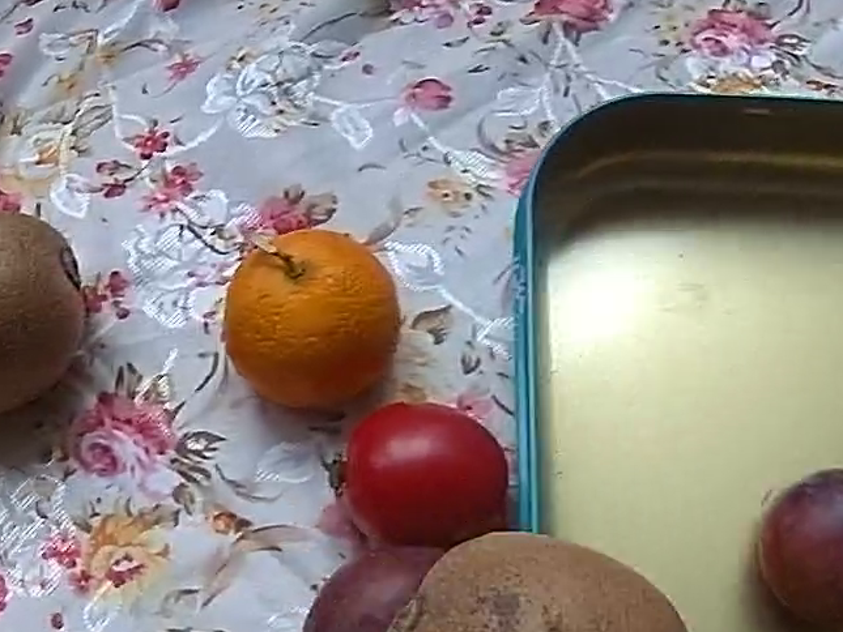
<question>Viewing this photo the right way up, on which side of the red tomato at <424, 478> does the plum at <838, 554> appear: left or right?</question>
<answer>right</answer>
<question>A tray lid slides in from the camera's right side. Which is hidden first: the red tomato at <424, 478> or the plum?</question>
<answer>the plum</answer>
